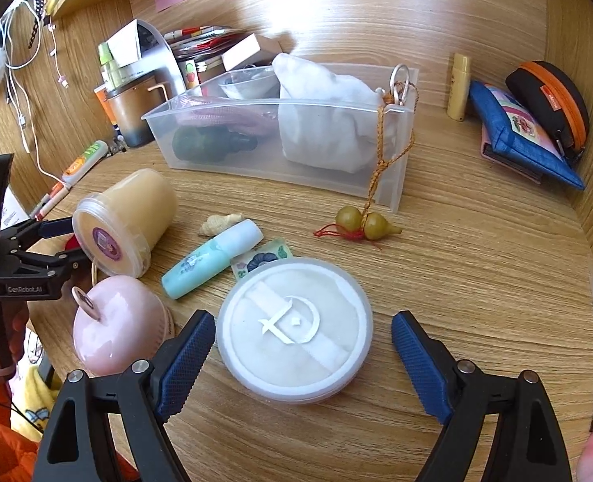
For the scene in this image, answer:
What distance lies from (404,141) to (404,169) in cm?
2.1

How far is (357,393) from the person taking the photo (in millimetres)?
98

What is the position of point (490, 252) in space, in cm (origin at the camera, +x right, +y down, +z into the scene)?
(13.3, 0.7, 13.7)

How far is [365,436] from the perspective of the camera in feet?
0.273

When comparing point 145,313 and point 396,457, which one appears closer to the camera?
point 396,457

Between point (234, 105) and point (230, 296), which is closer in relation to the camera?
point (230, 296)

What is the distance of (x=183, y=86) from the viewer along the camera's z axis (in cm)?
32.1

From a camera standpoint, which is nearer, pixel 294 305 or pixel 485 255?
pixel 294 305

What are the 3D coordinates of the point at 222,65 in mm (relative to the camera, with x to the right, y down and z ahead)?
(-122, -286, 329)

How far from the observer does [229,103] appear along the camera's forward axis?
0.162m

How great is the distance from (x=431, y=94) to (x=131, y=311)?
441 millimetres

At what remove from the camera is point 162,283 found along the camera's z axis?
0.142 meters

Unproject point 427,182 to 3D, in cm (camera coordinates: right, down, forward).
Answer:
(11.1, -5.1, 19.2)

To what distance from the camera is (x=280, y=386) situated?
80 mm

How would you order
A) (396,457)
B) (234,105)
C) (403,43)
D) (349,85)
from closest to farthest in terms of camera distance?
(396,457) < (349,85) < (234,105) < (403,43)

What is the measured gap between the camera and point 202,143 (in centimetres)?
21.1

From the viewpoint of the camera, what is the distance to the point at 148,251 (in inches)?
5.63

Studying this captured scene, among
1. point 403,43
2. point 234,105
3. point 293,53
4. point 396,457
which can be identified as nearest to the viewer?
point 396,457

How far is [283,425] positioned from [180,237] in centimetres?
14.9

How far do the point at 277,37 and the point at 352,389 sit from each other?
0.471 m

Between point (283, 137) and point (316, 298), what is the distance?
12.0 cm

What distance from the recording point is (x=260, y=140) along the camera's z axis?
181 mm

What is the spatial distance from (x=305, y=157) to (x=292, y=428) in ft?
0.550
